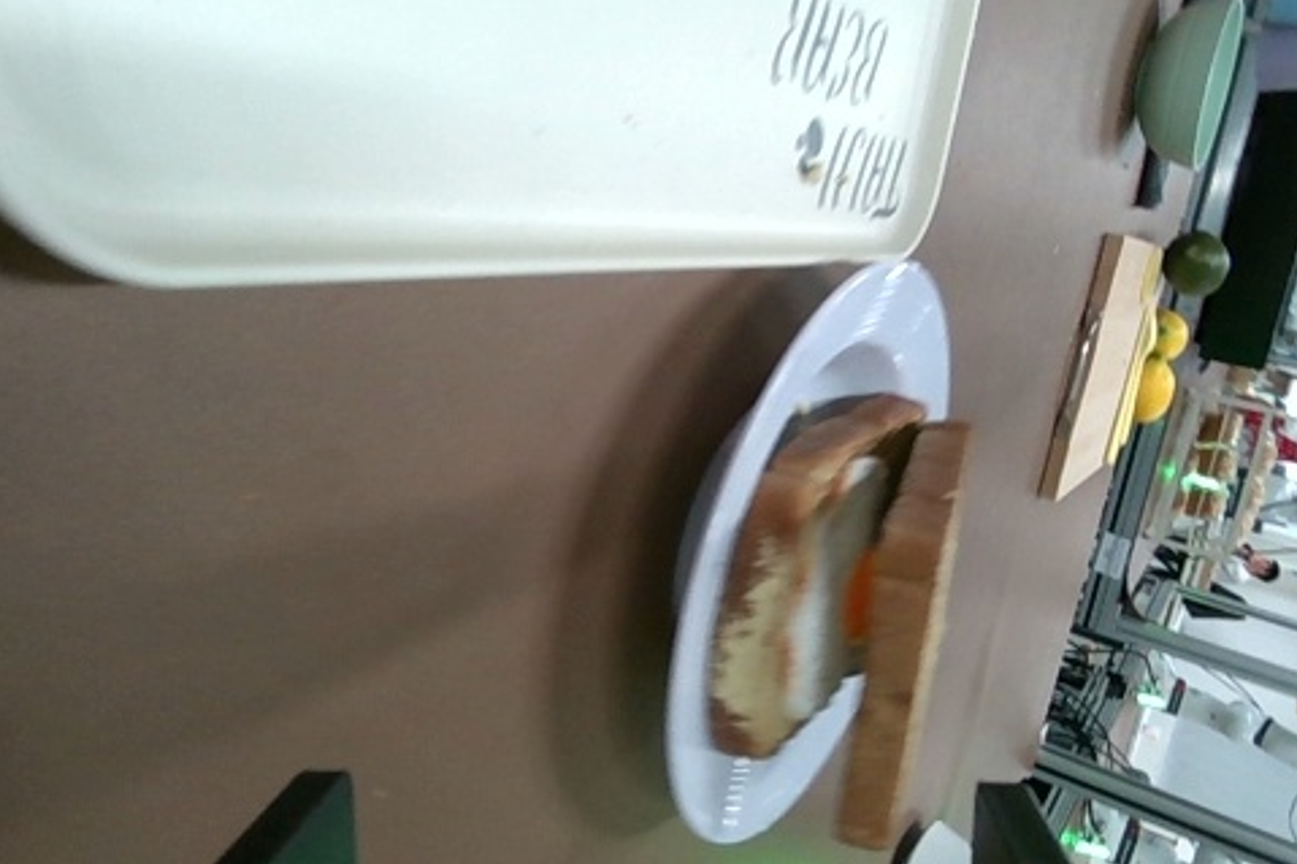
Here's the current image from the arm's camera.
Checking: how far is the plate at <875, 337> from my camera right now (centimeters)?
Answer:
37.7 centimeters
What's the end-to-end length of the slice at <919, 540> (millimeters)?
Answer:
146 millimeters
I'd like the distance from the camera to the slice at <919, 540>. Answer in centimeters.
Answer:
30.9 centimeters
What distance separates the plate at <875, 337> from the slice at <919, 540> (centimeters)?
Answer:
9.5 centimeters
